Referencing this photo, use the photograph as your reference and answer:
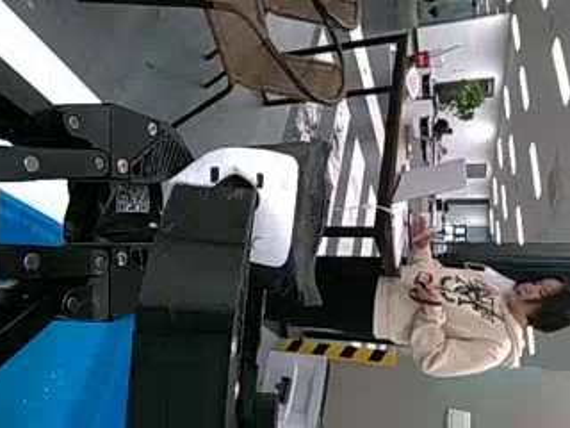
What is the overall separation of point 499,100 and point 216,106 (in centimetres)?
889.4

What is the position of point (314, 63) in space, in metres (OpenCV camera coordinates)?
(0.126, -0.637, 1.618)

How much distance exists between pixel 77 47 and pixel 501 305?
179.1 cm

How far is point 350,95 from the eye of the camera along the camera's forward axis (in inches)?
87.21

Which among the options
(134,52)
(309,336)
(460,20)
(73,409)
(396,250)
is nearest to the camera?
(73,409)

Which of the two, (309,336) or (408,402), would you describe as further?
(309,336)

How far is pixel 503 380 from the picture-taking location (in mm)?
2020

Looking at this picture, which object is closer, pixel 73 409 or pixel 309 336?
pixel 73 409

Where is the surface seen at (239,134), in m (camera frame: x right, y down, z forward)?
(-0.254, -0.455, 2.240)

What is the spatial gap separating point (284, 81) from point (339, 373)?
1807 mm

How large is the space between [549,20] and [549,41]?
0.350 metres

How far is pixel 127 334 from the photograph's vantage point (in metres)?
0.512

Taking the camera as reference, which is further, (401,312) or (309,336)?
(309,336)

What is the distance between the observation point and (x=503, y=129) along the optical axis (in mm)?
8926

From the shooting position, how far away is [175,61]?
1754mm

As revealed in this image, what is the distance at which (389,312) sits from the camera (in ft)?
4.829

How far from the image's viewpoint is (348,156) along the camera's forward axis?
4.299 m

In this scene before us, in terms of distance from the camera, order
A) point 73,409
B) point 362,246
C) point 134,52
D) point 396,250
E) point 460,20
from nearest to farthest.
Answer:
1. point 73,409
2. point 396,250
3. point 134,52
4. point 362,246
5. point 460,20

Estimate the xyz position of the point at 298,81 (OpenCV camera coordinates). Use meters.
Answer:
(0.046, -0.440, 1.273)

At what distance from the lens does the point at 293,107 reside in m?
2.945

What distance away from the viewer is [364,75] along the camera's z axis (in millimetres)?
5216

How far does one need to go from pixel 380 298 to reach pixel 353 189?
10.048 feet

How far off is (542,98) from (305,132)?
5.658 m
